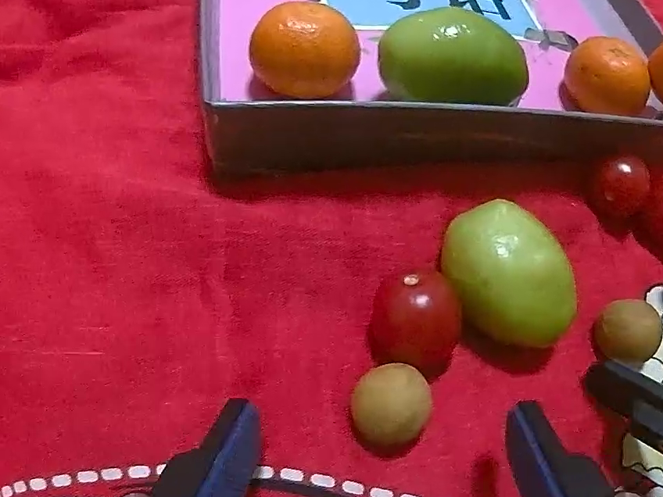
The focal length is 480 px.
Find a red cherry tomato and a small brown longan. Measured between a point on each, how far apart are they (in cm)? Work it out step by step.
Red cherry tomato: at (417, 320), depth ≈ 13.9 cm
Small brown longan: at (392, 403), depth ≈ 13.2 cm
Difference across the image ≈ 2.4 cm
Depth difference = 13.9 − 13.2 = 0.7 cm
Total distance = √(difference across the image² + depth difference²) = √(2.4² + 0.7²) = 2.5 cm
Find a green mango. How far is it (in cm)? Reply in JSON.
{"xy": [509, 274], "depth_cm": 14.1}
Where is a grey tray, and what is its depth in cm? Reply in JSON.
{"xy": [446, 136], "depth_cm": 15.8}
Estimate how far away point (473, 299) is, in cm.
14.7
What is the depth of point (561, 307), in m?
0.144
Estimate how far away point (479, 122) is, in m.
0.153
